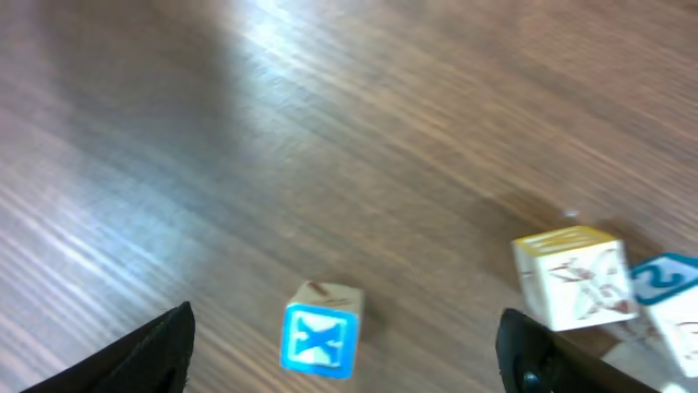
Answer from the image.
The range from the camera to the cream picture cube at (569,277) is 12.9 centimeters.
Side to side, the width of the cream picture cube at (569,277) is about 4.1 centimeters.
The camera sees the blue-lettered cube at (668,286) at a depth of 13.1 centimeters.
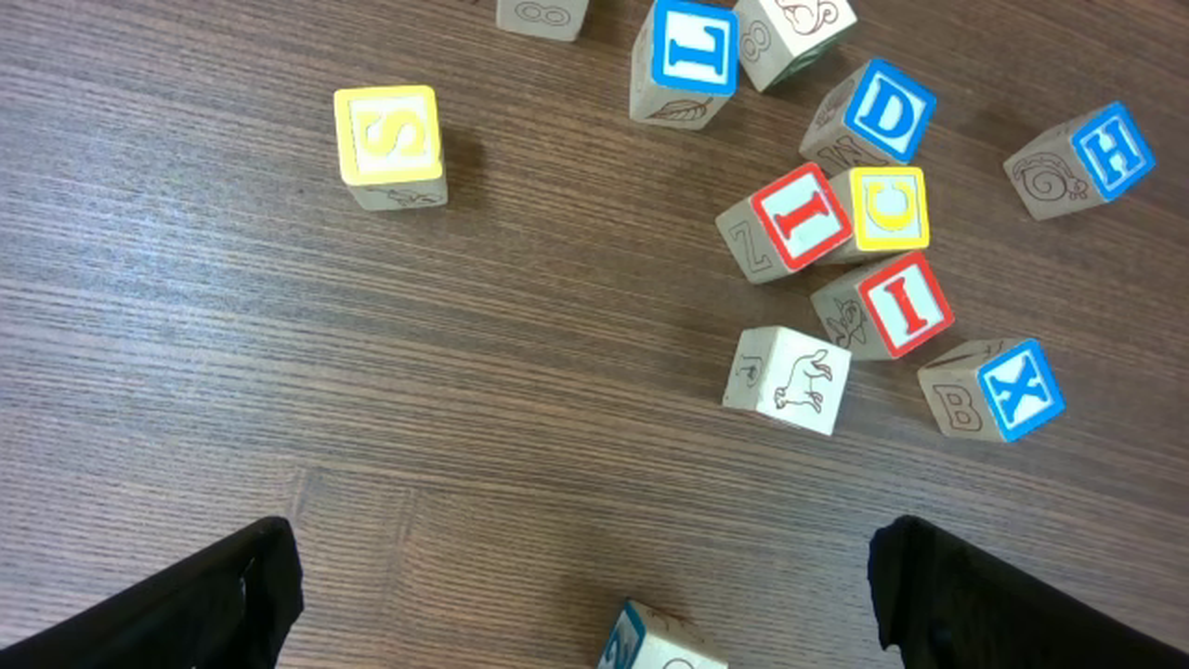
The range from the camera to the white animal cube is 20.0 centimeters.
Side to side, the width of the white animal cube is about 4.0 centimeters.
